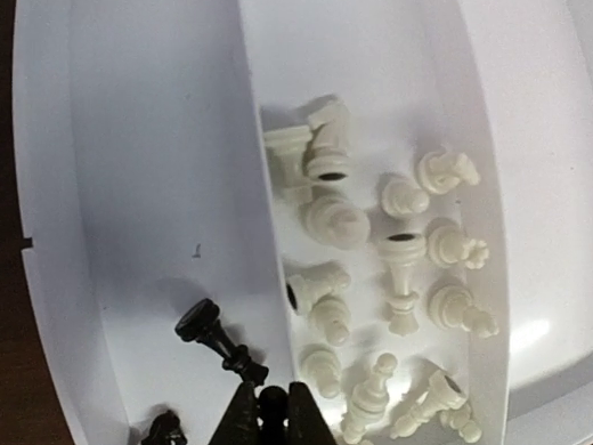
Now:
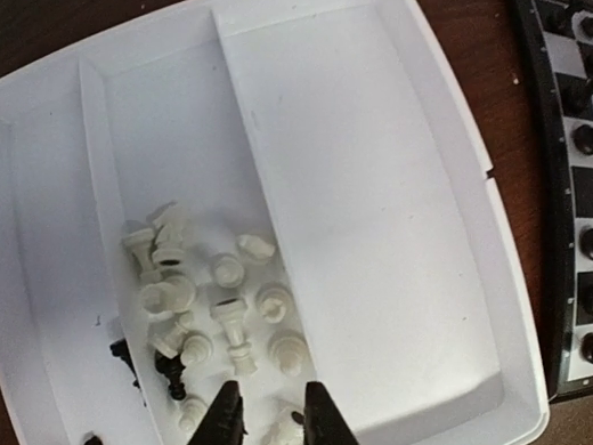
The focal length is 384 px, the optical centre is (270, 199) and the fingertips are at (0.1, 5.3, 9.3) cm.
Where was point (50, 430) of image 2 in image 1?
[104, 402]
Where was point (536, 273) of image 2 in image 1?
out of view
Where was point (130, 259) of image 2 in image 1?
[270, 166]
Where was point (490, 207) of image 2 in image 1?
out of view
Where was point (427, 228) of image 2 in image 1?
[582, 183]
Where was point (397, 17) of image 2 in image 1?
out of view
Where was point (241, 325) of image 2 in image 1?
[412, 269]
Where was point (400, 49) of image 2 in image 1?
out of view
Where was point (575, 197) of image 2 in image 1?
out of view
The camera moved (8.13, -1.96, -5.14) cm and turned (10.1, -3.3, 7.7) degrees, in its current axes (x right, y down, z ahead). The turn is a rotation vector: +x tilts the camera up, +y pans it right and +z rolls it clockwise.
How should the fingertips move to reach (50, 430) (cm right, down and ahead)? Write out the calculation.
Same point in image 1: (104, 402)
Lens distortion: too large to triangulate
Estimated depth ≈ 16.8 cm
Right of the camera ≈ -12.6 cm
Down from the camera ≈ 13.3 cm
Offset = (right, down, depth) - fingertips = (-12.6, 13.3, 16.8) - (0.1, 5.3, 9.3) = (-12.7, 8.0, 7.5) cm
Between the fingers? no
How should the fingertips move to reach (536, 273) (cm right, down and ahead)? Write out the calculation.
Same point in image 1: out of view, so can't triangulate
Estimated depth ≈ 18.6 cm
Right of the camera ≈ 15.7 cm
Down from the camera ≈ 4.3 cm
Offset = (right, down, depth) - fingertips = (15.7, 4.3, 18.6) - (0.1, 5.3, 9.3) = (15.6, -1.0, 9.3) cm
Between the fingers? no
